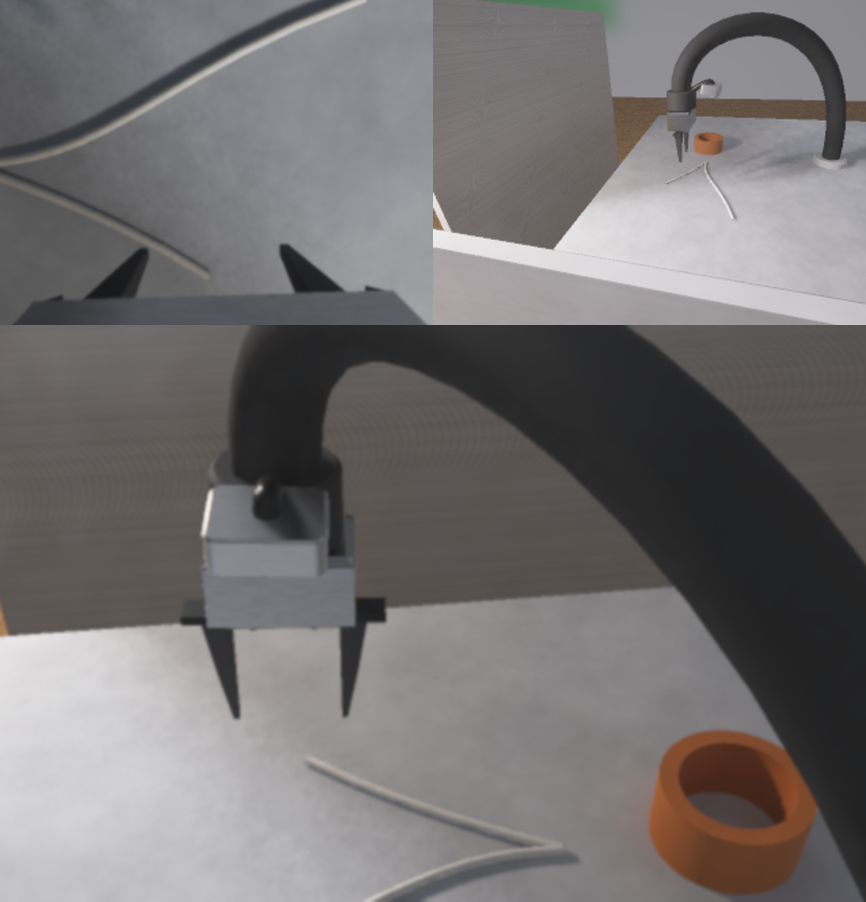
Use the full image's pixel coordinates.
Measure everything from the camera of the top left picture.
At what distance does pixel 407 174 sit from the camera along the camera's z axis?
0.872ft

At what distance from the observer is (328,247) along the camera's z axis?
0.889ft

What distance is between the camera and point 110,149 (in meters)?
0.259

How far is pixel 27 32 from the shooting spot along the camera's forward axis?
0.249 metres

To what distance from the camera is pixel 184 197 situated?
264 millimetres

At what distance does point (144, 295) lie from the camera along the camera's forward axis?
0.893 ft

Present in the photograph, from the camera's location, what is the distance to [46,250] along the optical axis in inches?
10.50

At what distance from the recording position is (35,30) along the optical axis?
0.818ft

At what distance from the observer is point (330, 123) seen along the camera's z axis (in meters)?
0.260
